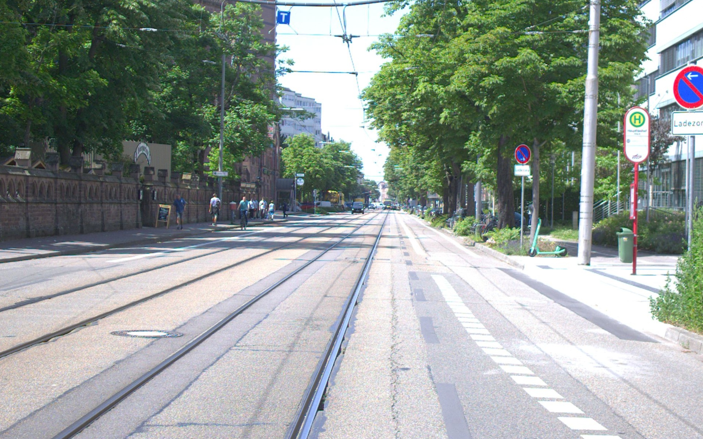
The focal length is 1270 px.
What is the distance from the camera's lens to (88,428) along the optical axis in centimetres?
849

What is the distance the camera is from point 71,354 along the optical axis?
1232cm

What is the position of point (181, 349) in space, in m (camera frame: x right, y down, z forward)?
(-1.74, 1.32, 12.93)

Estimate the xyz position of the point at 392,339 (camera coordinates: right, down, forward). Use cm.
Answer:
(46, 135, 1426)

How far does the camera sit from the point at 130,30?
52.4 m

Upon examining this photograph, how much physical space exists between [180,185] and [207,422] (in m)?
57.0

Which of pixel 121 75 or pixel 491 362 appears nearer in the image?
pixel 491 362

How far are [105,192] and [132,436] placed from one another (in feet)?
139

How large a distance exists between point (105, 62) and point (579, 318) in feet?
126

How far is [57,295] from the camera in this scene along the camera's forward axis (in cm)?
1932

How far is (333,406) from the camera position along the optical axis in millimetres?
9709

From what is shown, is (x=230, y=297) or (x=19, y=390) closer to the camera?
(x=19, y=390)

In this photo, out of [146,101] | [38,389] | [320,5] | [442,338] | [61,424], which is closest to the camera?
[61,424]

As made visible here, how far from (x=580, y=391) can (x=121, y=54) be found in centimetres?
5028

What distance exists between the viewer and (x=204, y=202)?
240 ft

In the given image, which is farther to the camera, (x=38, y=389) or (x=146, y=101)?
(x=146, y=101)

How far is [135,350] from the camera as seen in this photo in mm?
12726

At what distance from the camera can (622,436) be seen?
8710 millimetres

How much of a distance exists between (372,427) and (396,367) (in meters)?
3.09

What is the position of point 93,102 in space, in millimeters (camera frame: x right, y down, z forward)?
(-10202, -4599, 50086)

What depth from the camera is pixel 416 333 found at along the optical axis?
14740mm

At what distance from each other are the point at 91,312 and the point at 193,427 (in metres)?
8.51

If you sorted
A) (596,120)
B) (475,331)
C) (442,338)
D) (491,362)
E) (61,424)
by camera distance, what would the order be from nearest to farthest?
(61,424), (491,362), (442,338), (475,331), (596,120)
